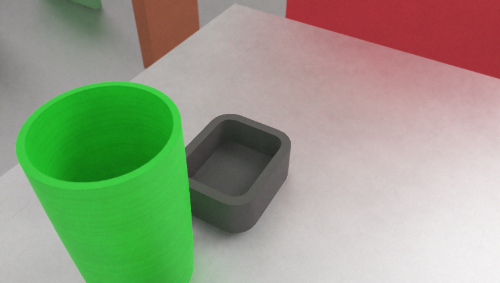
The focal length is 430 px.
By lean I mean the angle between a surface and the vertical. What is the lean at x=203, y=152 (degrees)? about 0 deg
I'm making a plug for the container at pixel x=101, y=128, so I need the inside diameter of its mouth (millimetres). about 77 mm
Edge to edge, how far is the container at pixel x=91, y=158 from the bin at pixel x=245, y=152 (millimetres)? about 17 mm
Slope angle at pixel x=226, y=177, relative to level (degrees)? about 0 deg
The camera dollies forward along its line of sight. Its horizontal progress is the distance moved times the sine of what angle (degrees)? about 46 deg
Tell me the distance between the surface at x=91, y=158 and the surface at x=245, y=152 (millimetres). about 156 mm
